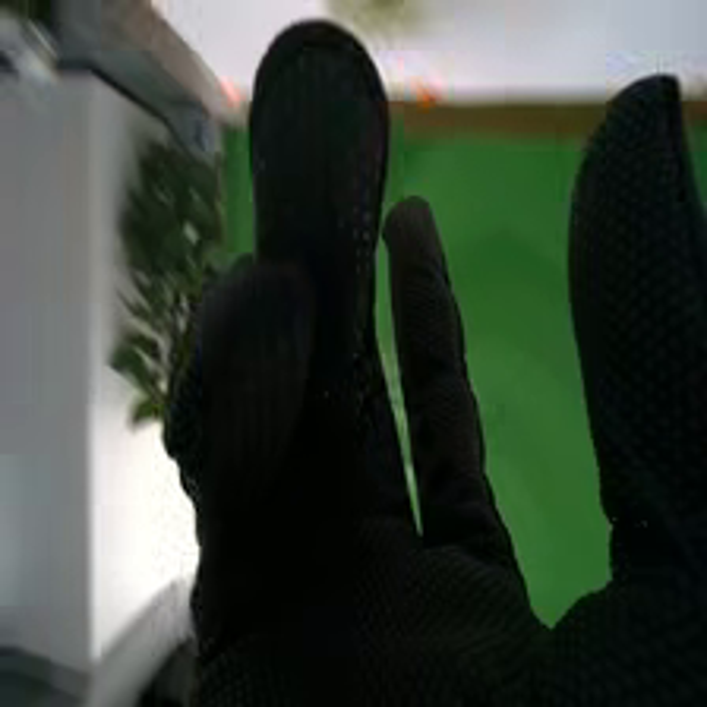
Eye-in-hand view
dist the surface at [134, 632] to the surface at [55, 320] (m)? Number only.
1.39
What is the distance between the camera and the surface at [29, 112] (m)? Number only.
2.40
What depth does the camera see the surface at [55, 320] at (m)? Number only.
2.43
